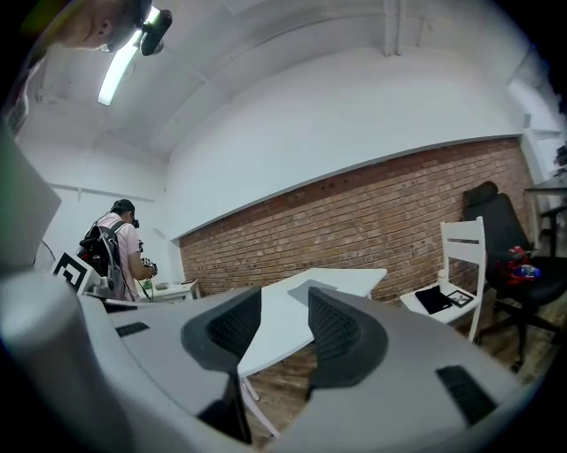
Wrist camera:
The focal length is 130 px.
Tell me the distance from the camera to the notebook located at [305, 286]. In centimetres, please.
64.8
quick q: the table located at [284, 318] farther from cam than the surface at [280, 180]? (Y/N)
N.
Which is the more faraway one, the surface at [275, 113] or the surface at [193, 166]?
surface at [193, 166]
The surface at [182, 203] is how far from the camera (centimetres)?
165.8
